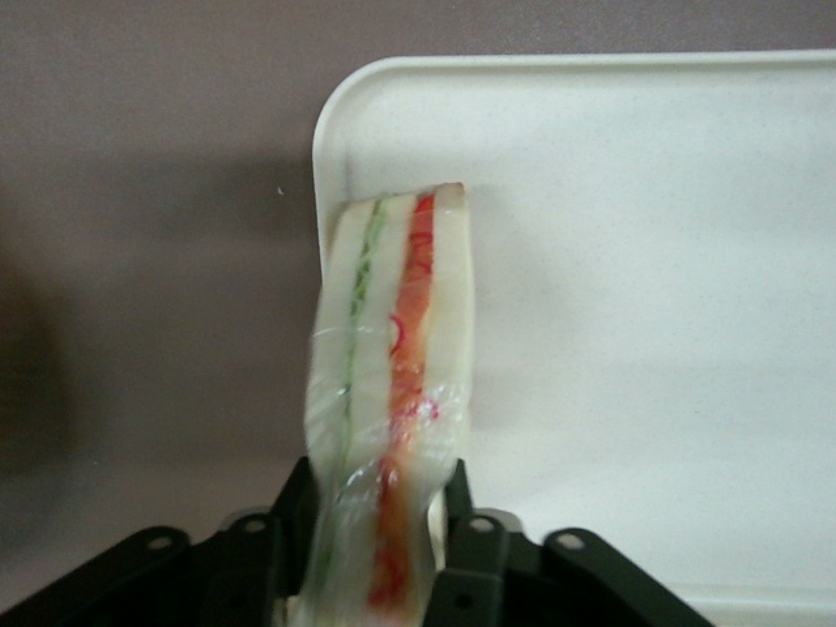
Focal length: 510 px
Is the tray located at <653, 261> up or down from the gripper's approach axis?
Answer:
Up
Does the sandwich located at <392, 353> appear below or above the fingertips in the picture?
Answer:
Above
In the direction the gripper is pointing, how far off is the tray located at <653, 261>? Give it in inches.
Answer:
2.1 inches
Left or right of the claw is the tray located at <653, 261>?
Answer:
Right
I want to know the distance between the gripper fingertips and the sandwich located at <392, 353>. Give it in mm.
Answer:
48 millimeters
